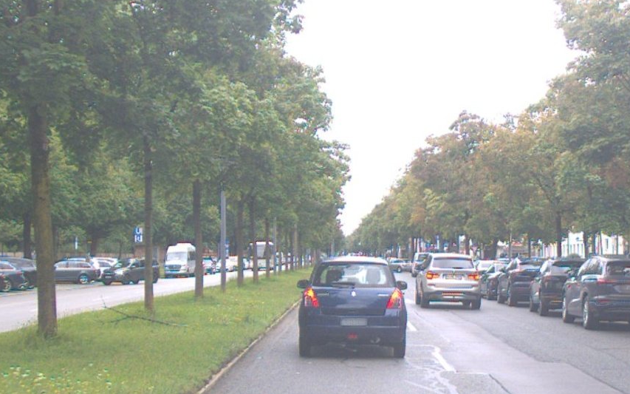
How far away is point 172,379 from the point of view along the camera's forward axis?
13.0 meters

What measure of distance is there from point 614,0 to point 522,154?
18.6 meters

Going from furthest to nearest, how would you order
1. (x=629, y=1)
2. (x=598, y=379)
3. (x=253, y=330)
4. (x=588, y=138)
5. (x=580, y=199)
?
(x=580, y=199) > (x=629, y=1) > (x=588, y=138) > (x=253, y=330) > (x=598, y=379)

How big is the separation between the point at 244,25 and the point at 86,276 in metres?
63.1

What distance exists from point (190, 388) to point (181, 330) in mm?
8777

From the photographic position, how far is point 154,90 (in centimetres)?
2058

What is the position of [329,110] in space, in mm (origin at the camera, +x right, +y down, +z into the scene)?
(552, -2957, 43076)

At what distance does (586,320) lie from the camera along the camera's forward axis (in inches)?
1064

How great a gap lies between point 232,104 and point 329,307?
679 cm

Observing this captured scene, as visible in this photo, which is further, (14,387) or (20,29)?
(20,29)

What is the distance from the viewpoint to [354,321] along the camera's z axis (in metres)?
17.4

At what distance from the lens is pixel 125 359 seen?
15.1m

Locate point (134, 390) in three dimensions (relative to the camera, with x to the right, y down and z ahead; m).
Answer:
(-1.71, 1.76, 11.37)

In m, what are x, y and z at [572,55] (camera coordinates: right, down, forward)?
(6.02, -3.16, 27.83)

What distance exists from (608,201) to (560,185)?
1848 millimetres

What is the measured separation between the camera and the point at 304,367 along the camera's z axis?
16.6 metres

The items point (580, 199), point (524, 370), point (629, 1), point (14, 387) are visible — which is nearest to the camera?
point (14, 387)

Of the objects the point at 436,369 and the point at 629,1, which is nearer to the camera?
the point at 436,369

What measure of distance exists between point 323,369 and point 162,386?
483 cm

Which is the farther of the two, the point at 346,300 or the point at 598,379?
the point at 346,300

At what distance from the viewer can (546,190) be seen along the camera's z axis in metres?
46.3

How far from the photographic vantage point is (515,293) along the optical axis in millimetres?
39560

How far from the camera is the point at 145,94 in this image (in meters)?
20.6
